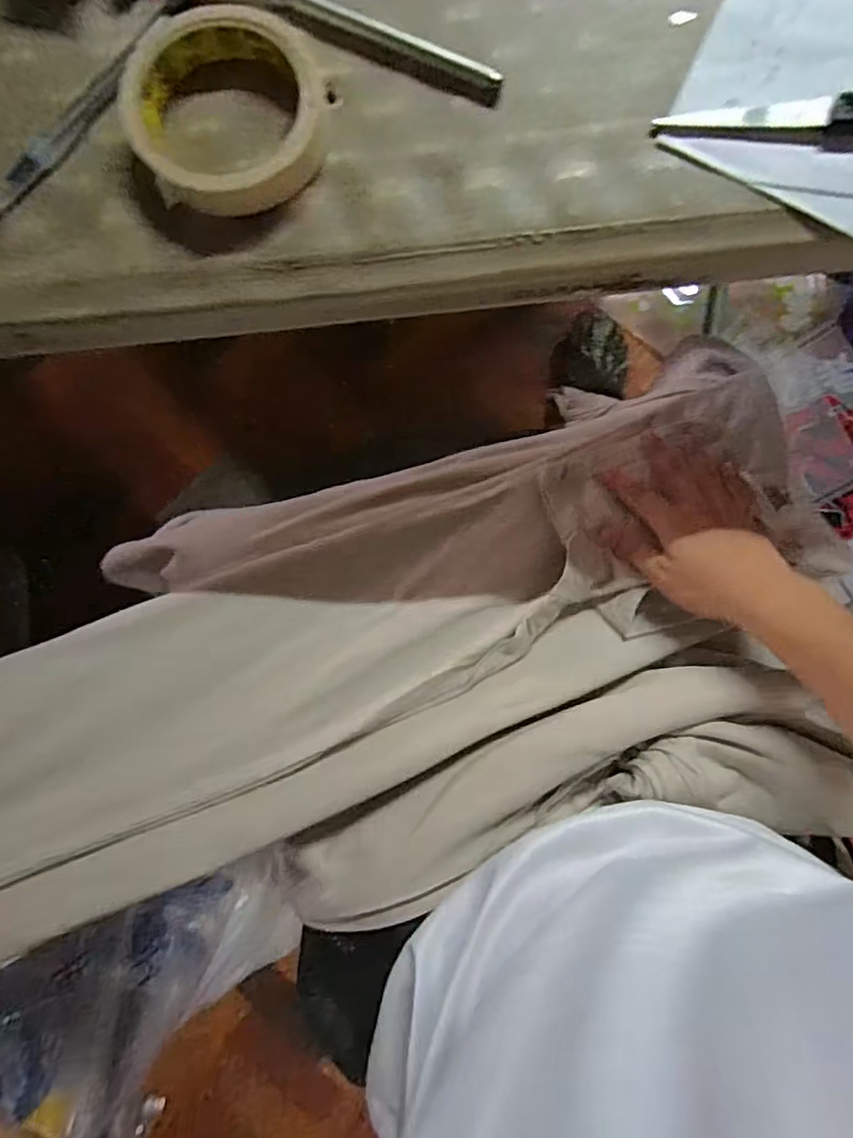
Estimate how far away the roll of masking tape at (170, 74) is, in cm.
28.6
